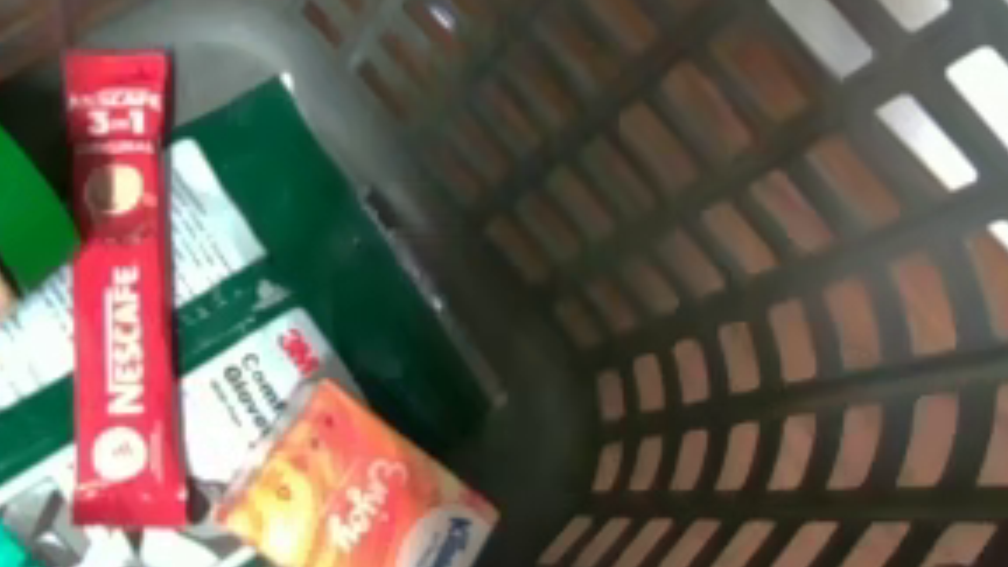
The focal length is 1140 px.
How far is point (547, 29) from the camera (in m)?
0.32
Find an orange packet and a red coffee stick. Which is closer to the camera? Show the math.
Orange packet: at (351, 509), depth ≈ 34.3 cm
Red coffee stick: at (110, 82), depth ≈ 38.2 cm
Compare the depths: 34.3 < 38.2
Answer: orange packet
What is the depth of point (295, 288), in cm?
38.4
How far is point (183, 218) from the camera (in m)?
0.38
